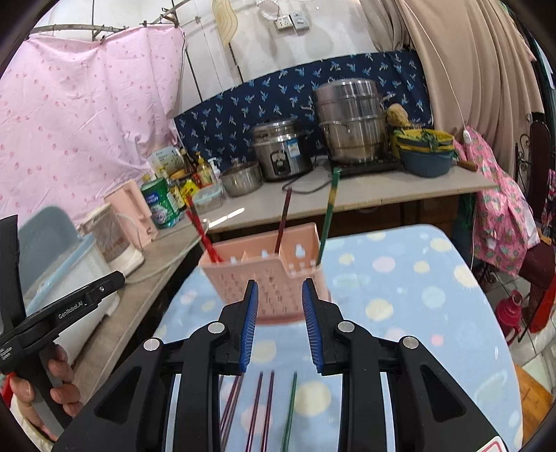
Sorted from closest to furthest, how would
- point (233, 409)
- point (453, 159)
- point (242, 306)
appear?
point (242, 306) → point (233, 409) → point (453, 159)

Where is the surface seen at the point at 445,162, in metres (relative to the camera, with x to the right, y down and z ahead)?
(0.580, -0.247, 0.556)

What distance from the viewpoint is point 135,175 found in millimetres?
837

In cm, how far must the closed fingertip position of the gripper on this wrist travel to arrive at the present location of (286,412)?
22.2

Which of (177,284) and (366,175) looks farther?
(366,175)

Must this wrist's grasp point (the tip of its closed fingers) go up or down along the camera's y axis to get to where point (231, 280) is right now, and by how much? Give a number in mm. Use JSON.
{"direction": "down", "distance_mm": 34}

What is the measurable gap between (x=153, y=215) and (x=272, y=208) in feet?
1.753

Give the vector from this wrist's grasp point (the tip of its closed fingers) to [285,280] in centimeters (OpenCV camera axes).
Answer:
(0.7, 3.2, 18.0)

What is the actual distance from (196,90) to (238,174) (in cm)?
75.8

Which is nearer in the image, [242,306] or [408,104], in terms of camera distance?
[242,306]

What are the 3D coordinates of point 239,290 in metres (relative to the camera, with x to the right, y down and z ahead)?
(-0.064, 0.089, 0.330)

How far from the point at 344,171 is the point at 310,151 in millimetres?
429

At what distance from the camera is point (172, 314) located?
1.455 feet

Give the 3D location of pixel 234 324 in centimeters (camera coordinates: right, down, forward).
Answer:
(-1.9, 3.8, 8.3)

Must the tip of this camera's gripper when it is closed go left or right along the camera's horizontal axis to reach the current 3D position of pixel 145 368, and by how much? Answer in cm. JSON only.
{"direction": "left", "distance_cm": 4.6}

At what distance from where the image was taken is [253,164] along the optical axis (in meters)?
0.894

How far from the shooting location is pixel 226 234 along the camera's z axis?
784 millimetres

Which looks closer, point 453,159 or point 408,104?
point 453,159

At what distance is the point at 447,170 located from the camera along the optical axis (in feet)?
1.924

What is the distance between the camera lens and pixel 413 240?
1.404 feet

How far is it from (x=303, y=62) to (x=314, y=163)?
61.0cm

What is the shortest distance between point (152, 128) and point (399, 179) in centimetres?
120.3

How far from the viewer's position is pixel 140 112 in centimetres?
80.9

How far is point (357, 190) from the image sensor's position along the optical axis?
667 mm

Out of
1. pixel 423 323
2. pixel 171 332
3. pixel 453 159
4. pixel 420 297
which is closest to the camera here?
pixel 423 323

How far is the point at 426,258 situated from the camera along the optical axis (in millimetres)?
368
